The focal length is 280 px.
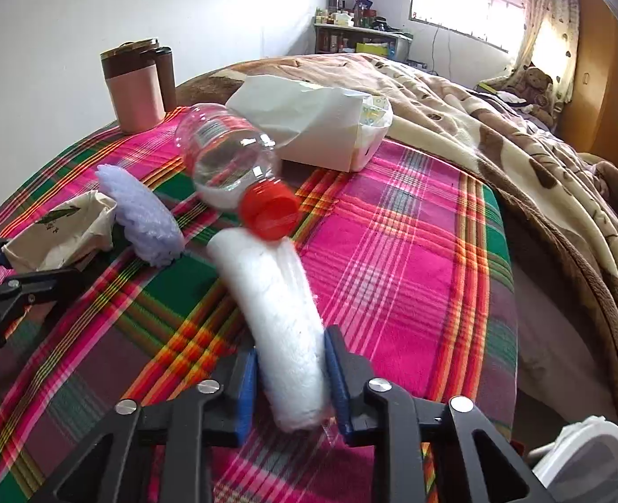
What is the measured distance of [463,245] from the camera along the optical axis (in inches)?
7.37

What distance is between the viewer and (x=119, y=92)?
0.847ft

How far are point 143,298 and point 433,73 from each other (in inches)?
100.51

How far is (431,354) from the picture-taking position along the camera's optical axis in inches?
4.97

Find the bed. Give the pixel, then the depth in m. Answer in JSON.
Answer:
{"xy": [451, 118], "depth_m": 0.560}

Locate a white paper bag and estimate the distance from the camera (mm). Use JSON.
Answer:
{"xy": [313, 126], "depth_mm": 206}

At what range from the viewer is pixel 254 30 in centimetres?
129.6

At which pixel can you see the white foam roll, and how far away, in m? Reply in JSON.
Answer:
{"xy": [273, 309], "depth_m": 0.104}

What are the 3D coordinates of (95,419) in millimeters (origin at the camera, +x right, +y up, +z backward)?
(-104, -82, -86)

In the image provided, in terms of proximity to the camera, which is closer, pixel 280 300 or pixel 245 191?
pixel 280 300

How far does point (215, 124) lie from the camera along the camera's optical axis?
16.0 centimetres

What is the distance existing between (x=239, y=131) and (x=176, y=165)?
12.3 cm

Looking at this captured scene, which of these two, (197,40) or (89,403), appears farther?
(197,40)

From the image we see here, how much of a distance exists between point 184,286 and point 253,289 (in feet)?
0.200

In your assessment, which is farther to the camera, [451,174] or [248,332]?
[451,174]

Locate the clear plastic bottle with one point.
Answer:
[228,157]

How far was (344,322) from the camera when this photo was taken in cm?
13.7

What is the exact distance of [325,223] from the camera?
0.187 meters

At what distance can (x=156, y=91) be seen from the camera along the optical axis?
0.940 feet

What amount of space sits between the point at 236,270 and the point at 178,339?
51mm

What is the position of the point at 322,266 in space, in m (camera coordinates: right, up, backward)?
(0.008, -0.009, -0.162)
